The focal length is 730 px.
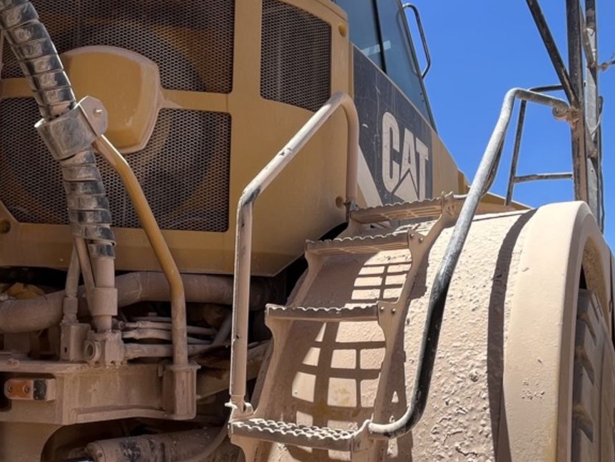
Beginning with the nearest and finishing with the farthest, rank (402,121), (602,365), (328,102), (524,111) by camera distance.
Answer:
(602,365) < (328,102) < (524,111) < (402,121)

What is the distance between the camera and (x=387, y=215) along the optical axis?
2.66 meters

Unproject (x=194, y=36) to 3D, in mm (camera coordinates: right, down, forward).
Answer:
(-403, -674, 2589)

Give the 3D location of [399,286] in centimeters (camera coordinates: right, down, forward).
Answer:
(27, 17, 219)

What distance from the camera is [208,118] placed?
102 inches

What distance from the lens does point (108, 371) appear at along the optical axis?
7.14ft

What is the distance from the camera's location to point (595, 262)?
2.39 metres

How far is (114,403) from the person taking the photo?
2.18 meters

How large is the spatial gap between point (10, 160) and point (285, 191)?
0.97 m

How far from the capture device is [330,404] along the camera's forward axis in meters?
1.97

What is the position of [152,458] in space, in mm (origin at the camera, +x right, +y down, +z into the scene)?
(-473, 690, 2128)

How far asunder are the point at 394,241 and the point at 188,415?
0.82m

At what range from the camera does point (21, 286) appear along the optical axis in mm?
2555

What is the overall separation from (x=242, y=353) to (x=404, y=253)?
28.6 inches

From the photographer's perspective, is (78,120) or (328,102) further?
(328,102)

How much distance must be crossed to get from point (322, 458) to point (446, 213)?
81 centimetres

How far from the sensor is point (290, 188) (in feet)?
8.77

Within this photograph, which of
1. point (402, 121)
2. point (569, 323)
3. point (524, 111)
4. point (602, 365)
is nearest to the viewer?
point (569, 323)

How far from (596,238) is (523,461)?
3.10 feet

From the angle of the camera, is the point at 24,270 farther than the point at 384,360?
Yes

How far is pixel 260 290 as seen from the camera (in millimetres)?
2689

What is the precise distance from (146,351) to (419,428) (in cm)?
88

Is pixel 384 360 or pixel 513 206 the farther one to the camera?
pixel 513 206
